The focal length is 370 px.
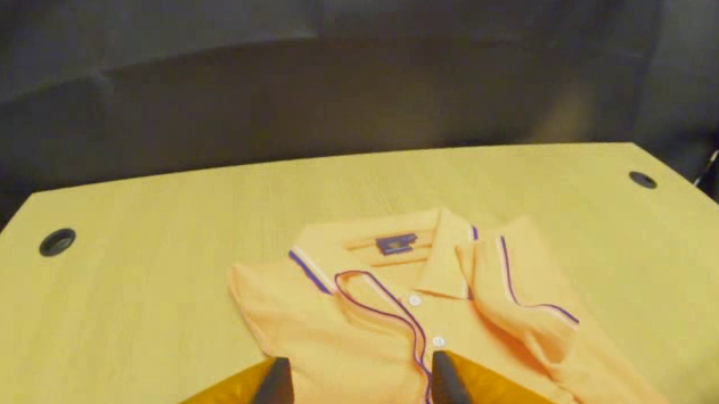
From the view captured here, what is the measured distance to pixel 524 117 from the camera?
0.567 m

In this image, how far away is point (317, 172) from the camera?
48.6 cm

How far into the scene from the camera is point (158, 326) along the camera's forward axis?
0.831ft

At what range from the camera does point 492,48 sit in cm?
49.0

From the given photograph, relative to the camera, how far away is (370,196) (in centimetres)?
43.3

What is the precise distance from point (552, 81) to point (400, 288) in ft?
1.654

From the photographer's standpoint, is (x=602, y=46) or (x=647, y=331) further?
(x=602, y=46)

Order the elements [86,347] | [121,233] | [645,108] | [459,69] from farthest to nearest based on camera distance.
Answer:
[645,108]
[459,69]
[121,233]
[86,347]

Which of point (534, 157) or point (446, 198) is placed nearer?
point (446, 198)

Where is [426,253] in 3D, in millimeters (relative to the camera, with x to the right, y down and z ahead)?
(61, 53, 322)

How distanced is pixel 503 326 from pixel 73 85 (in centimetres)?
61.9

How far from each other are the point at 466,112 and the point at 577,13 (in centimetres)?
30.8

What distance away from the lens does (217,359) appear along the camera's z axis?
230 millimetres

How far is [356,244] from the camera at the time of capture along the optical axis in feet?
1.113

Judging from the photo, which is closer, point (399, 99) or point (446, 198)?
point (446, 198)

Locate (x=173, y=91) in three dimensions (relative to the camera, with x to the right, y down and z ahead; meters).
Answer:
(-0.255, -0.174, 0.435)

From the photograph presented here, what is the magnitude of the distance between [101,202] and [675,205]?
2.758ft

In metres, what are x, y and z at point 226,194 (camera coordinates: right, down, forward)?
(-0.168, -0.012, 0.437)

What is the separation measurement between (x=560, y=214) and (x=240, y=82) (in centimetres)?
45.2

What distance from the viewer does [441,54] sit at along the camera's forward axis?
0.485 m

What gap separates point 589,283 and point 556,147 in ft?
1.234

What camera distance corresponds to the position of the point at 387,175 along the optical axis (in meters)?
0.477

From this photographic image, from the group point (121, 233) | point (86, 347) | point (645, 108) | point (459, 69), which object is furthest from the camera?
point (645, 108)
